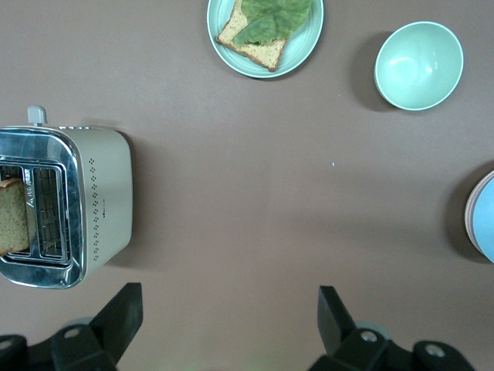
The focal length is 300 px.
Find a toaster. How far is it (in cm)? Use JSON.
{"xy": [74, 169], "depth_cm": 42.8}
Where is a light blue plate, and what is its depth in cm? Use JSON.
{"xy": [302, 42], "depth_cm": 51.9}
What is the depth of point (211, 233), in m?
0.611
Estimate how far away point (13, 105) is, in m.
0.594
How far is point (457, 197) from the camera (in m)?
0.556
